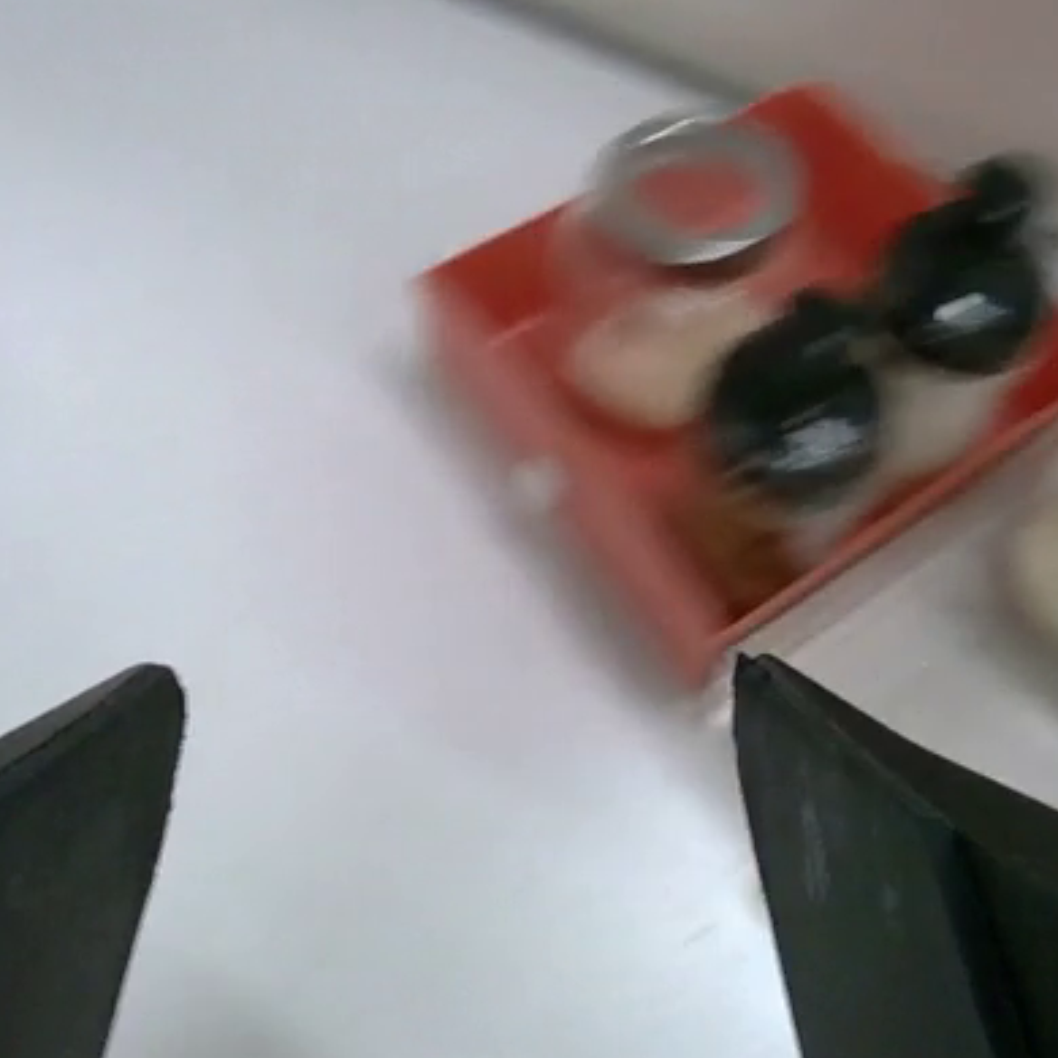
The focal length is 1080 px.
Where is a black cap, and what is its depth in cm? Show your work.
Pixel: (793, 408)
Edge pixels: (792, 302), (792, 503)
Size in pixels = 503 - 302 = 201 px
Physical size ≈ 6.0 cm
Depth = focal length * physical size / size in pixels = 1080 * 6.0 / 201 = 32.2 cm
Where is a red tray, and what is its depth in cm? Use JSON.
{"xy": [508, 373], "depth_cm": 37.6}
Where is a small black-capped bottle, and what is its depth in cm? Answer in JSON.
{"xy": [961, 294], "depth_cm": 32.8}
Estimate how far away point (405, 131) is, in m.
0.521
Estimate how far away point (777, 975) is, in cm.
34.3
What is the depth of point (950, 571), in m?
0.403
